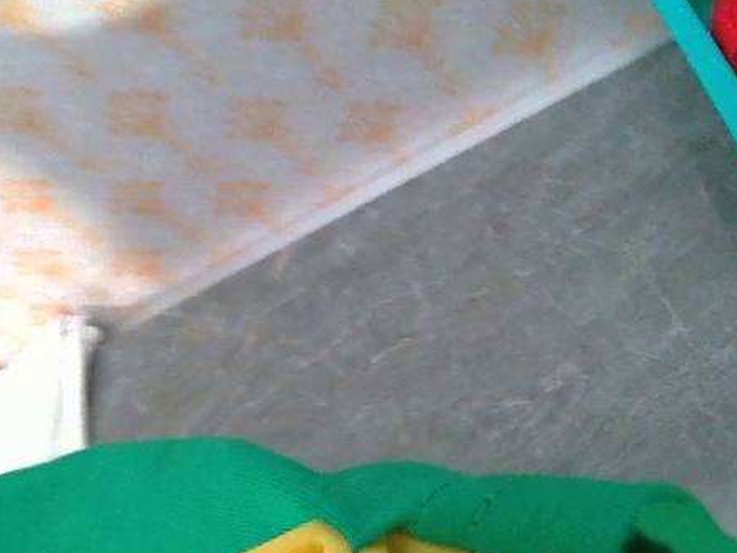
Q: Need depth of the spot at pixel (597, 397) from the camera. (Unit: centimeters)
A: 37.5 cm
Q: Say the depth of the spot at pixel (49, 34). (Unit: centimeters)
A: 46.0 cm
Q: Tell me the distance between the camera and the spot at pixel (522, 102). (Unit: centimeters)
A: 51.8 cm
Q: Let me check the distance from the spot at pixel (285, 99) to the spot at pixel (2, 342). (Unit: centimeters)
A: 47.9 cm
